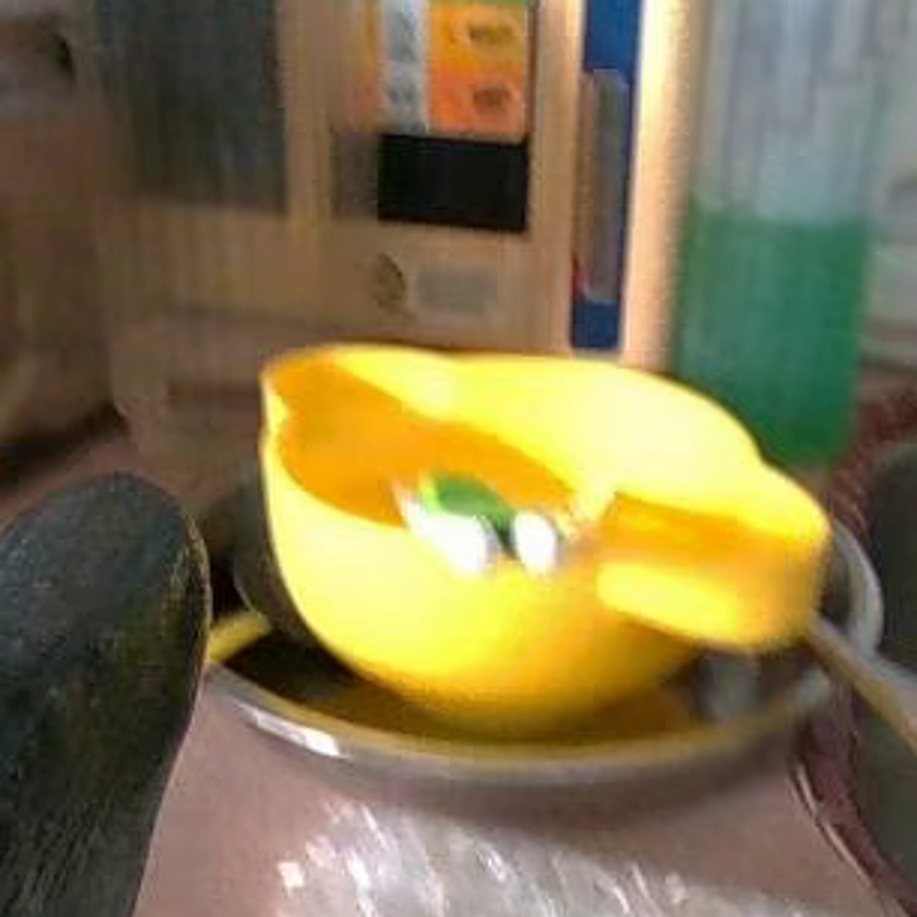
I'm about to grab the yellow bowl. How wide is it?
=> 4.3 inches.
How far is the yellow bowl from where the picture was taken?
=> 8.8 inches.
